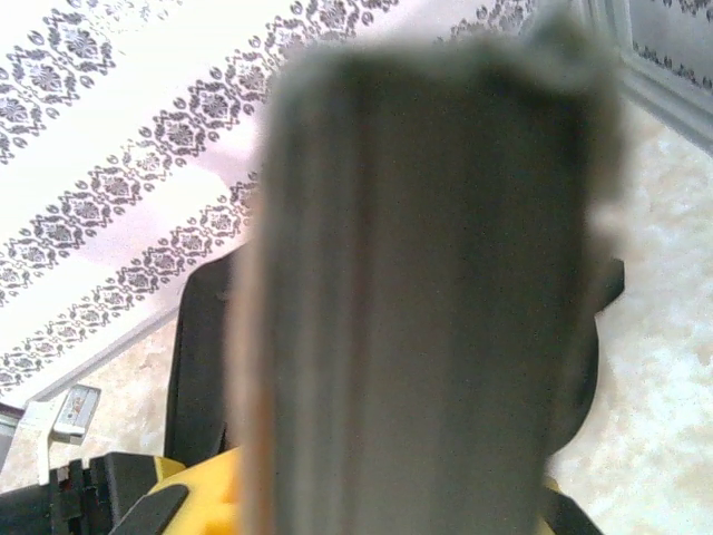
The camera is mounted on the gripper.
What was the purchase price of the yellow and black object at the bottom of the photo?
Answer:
The photo does not show what the yellow and black object cost.
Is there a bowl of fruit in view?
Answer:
No, there is not.
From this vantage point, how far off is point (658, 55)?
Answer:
505 mm
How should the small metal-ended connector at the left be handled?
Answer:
Gently, without pulling its cable.
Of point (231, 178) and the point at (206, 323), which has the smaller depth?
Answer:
The point at (206, 323)
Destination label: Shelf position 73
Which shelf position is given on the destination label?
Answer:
The label gives shelf position 73.
